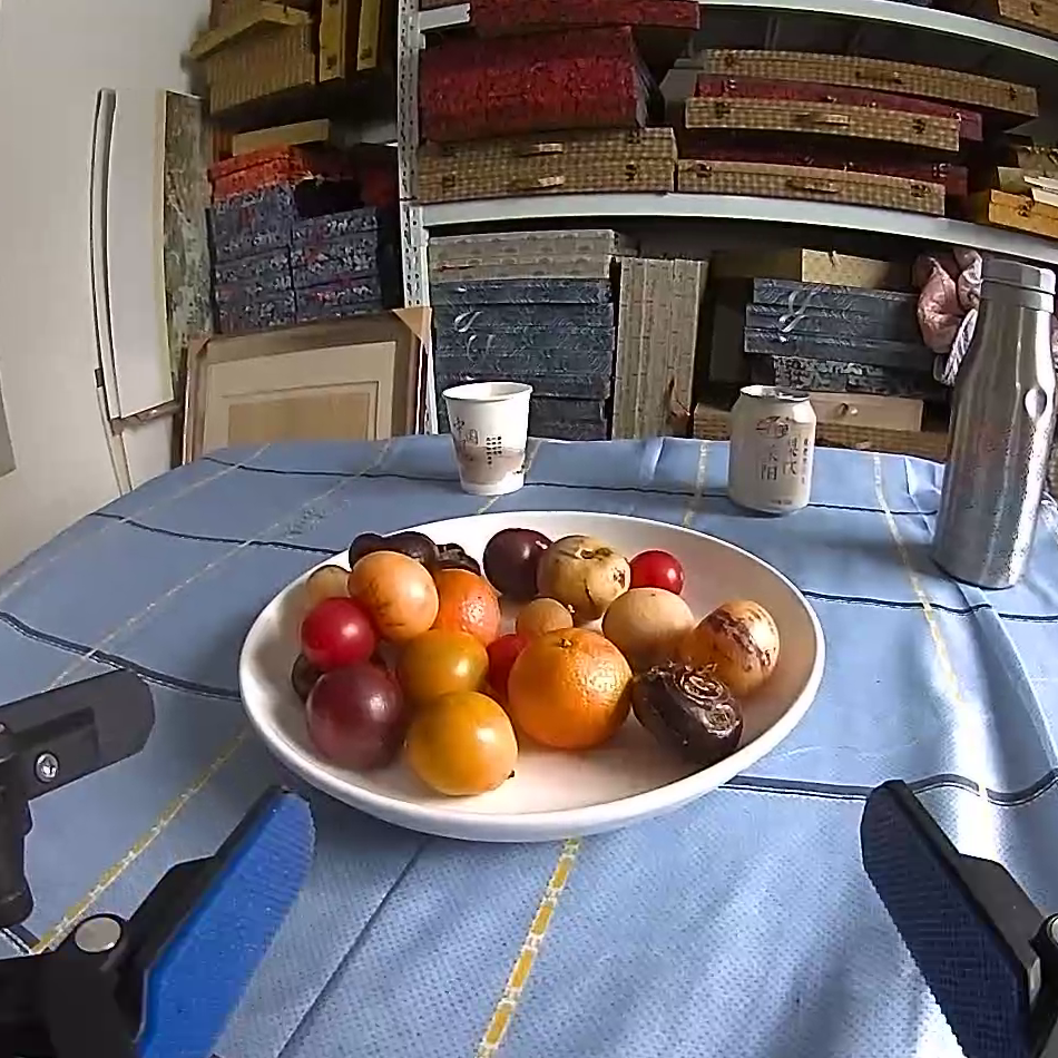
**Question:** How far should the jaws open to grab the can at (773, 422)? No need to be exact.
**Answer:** I'd estimate 0.06m.

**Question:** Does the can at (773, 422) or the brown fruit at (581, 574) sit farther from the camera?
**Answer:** It would be the can.

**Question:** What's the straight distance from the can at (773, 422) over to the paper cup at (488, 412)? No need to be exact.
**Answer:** approx 0.22m

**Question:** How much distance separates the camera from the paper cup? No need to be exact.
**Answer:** It's roughly 0.52m from the lens.

